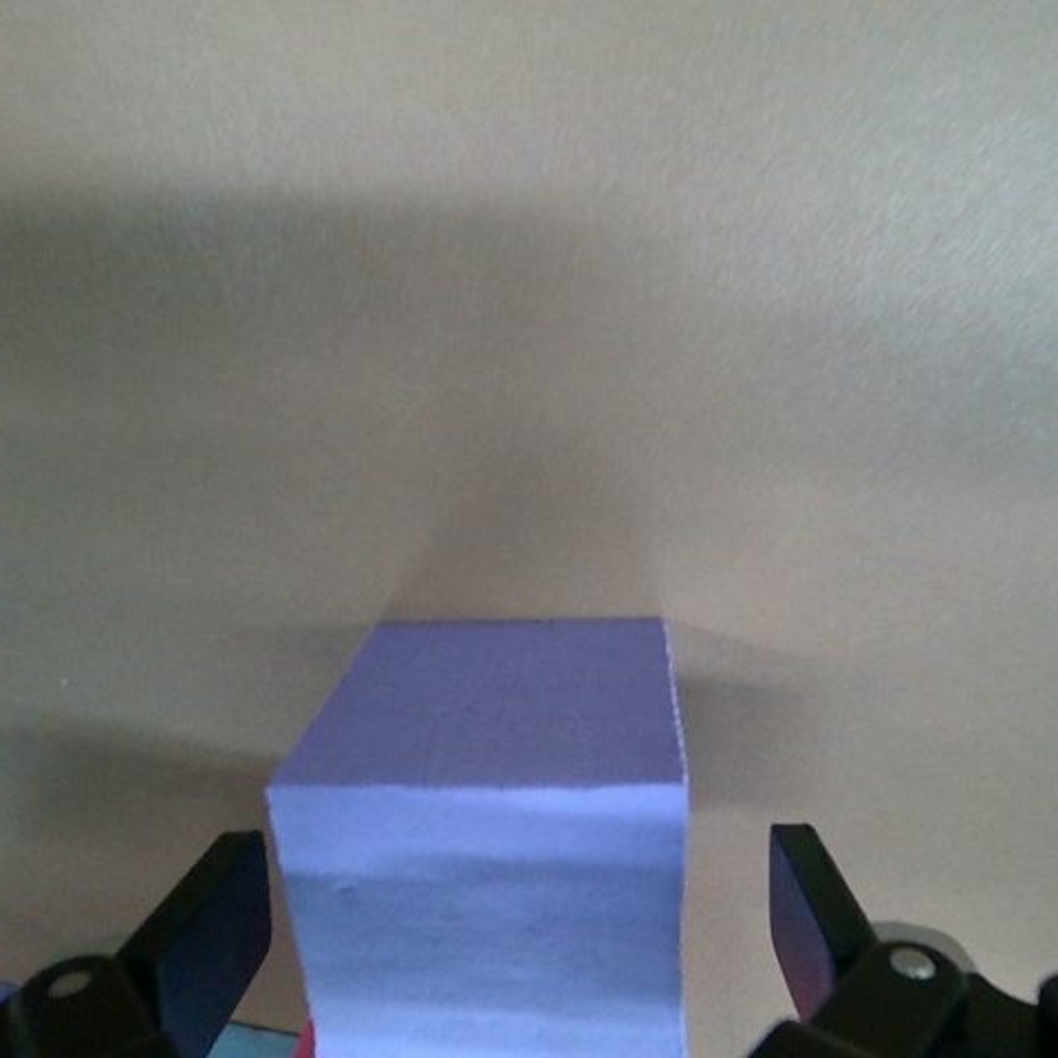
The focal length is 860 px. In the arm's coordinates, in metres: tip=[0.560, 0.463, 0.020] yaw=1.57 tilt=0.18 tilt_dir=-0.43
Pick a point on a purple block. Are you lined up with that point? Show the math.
Purple block: pixel (494, 851)
Where the gripper would land: (520, 842)
Offset right in the image ≈ 0.003 m
Offset up in the image ≈ 0.028 m
Image right, in the arm's axes = (cos(yaw), sin(yaw)) = (cos(1.57), sin(1.57)) = (0.001, 1.000)
Image up, in the arm's axes = (-sin(yaw), cos(yaw)) = (-1.000, 0.001)
Move = offset right × image right + offset up × image up = 0.003 × (0.001, 1.000) + 0.028 × (-1.000, 0.001) = (-0.028, 0.003) m
Target = tip + move = (0.560, 0.463) + (-0.028, 0.003) = (0.532, 0.466) m
Length of the move = √((-0.028)² + 0.003²) = 0.028 m
Lined up (within 0.02 m)? 0.028 ≥ 0.02, so no
